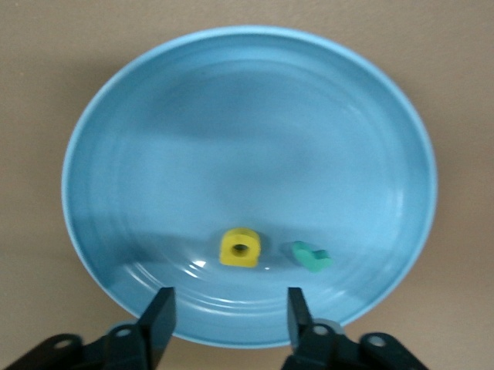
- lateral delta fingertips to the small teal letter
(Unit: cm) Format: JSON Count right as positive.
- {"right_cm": 5.1}
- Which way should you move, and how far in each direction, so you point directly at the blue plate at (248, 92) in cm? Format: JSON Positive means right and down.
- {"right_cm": 1.0, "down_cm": -11.1}
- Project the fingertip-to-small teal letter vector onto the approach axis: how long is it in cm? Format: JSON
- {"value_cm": 3.1}
